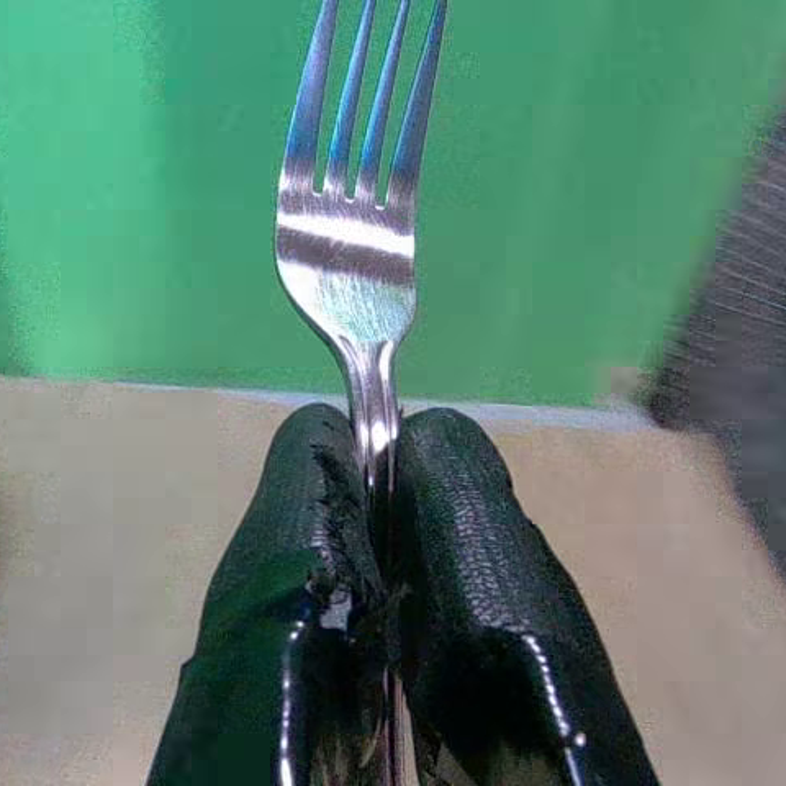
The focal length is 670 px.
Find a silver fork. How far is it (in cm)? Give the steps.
Location: (343, 246)
Edges: (279, 270), (412, 283)
Size in the image = sqrt((412 - 279)^2 + (283 - 270)^2) = 134 px
Actual size: about 2.3 cm
Depth = focal length * actual size / size in the image = 670 * 2.3 / 134 = 11.5 cm
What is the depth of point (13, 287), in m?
0.344
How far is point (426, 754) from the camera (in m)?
0.066
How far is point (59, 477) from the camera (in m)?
0.310
